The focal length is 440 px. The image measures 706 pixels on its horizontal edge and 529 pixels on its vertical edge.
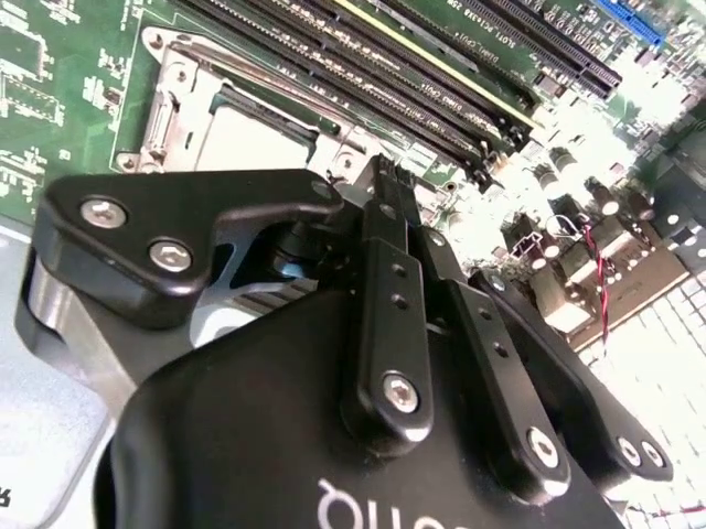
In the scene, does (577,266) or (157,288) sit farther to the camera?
(577,266)

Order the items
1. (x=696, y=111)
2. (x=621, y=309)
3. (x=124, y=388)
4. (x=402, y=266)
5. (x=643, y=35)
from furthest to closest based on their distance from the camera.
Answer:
1. (x=621, y=309)
2. (x=696, y=111)
3. (x=643, y=35)
4. (x=402, y=266)
5. (x=124, y=388)

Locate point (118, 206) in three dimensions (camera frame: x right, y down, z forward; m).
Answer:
(-0.042, -0.010, 0.078)

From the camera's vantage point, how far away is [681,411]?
0.983 feet

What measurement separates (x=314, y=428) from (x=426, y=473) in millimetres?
19

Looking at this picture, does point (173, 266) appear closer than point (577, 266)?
Yes

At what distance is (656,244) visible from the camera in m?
0.184

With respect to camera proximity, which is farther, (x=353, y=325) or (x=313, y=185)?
(x=313, y=185)

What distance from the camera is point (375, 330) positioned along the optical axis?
0.078 meters

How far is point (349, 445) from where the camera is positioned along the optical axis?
65 millimetres

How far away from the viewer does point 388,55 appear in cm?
15.4

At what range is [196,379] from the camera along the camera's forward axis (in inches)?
2.42

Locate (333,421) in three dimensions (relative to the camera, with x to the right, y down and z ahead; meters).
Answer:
(-0.003, 0.024, 0.067)

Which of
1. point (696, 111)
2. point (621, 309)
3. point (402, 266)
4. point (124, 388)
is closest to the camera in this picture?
point (124, 388)

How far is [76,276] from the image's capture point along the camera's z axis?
0.072m

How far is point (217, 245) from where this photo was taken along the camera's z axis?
93mm

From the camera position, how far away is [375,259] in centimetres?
9.8

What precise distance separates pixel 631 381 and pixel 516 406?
0.846 feet

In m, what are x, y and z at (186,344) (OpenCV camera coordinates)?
(-0.028, 0.014, 0.076)

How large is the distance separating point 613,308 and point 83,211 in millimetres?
201

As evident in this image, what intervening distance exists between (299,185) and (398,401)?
6.6 centimetres

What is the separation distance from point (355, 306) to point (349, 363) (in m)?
0.015

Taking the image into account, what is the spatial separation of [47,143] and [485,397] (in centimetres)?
20.5
